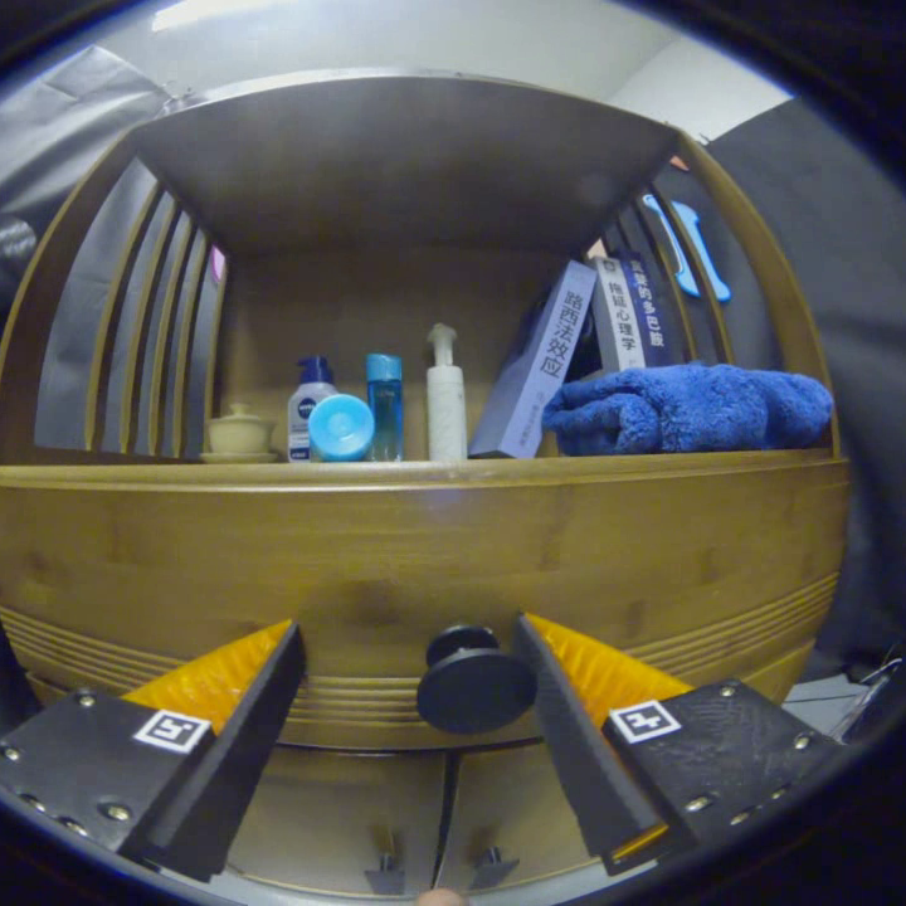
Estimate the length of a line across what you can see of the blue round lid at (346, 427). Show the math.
Physical size ≈ 3.1 cm
Edges: (308, 427), (374, 427)
Size in pixels = 374 − 308 = 66 px
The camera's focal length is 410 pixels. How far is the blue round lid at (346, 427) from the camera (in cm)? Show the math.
Depth = focal length × physical size ÷ size in pixels = 410 × 3.1 ÷ 66 = 19.3 cm
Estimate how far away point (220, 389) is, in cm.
50.3
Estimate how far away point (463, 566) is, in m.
0.152
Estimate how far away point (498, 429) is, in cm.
37.7
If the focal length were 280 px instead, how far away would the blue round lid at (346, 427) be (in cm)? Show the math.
Depth = focal length × physical size ÷ size in pixels = 280 × 3.1 ÷ 66 = 13.2 cm
